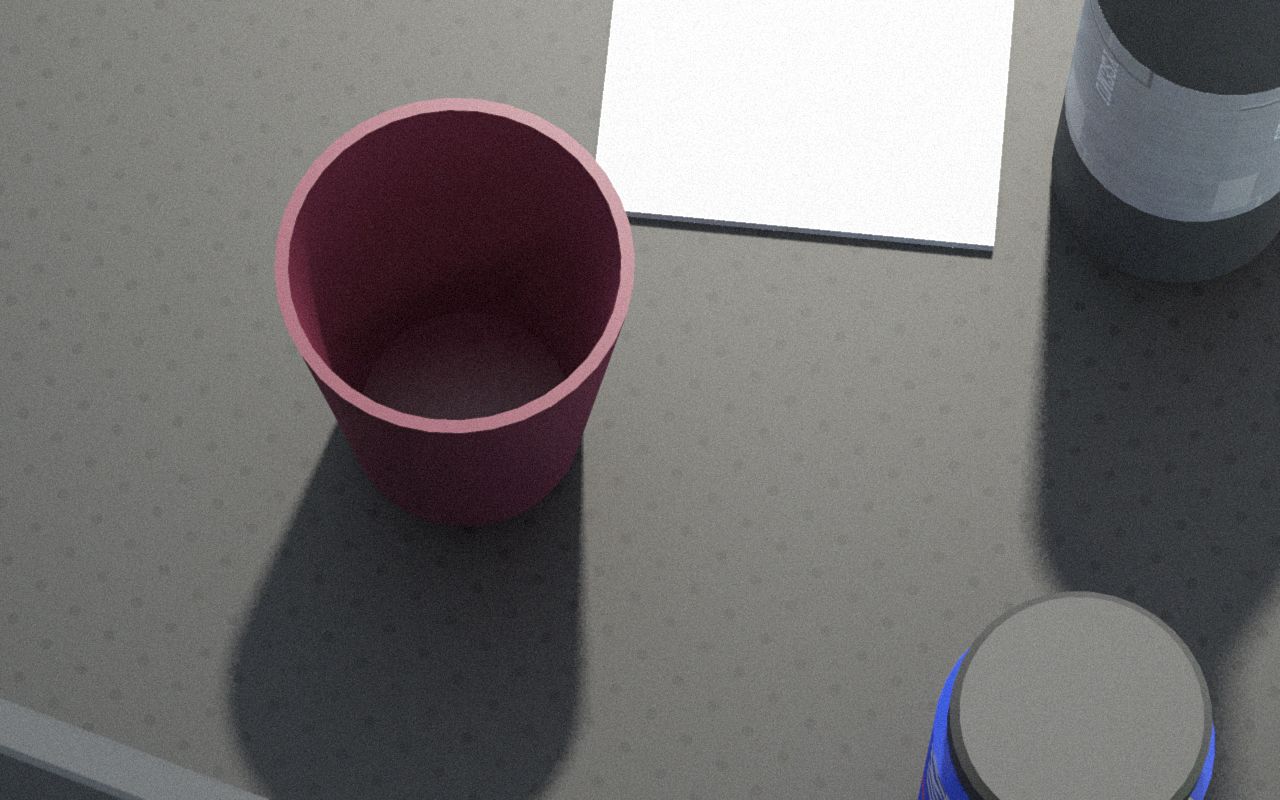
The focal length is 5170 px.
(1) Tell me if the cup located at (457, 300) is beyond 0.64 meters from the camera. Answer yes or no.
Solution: yes
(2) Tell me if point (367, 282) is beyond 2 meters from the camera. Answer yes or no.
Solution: no
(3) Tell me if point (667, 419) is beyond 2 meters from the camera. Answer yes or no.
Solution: no
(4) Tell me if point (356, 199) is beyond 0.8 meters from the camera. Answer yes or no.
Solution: yes
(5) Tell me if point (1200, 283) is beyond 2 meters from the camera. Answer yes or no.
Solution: no
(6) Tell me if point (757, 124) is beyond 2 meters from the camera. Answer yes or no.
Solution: no
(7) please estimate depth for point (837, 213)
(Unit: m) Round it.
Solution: 1.3
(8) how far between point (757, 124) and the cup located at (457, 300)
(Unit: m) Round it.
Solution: 0.1
